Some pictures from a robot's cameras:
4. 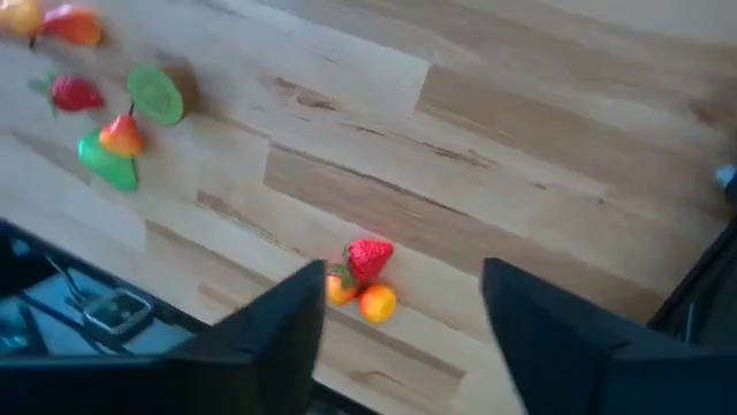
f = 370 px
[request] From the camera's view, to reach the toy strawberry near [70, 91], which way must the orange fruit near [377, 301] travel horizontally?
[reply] Left.
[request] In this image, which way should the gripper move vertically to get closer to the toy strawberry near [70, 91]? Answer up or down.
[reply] Up.
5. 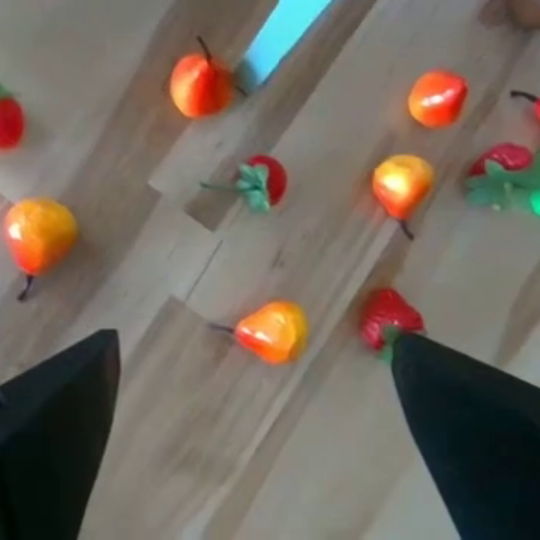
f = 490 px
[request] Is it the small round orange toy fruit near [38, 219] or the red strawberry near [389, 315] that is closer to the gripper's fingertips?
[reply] The small round orange toy fruit.
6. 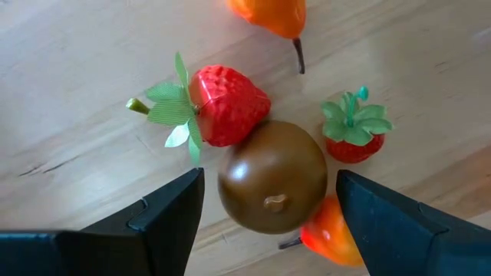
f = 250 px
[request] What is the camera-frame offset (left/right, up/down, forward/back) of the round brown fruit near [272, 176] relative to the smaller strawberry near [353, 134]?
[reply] Left 3.3 centimeters; down 1.6 centimeters; back 0.6 centimeters.
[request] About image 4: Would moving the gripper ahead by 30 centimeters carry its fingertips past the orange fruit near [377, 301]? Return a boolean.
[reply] True
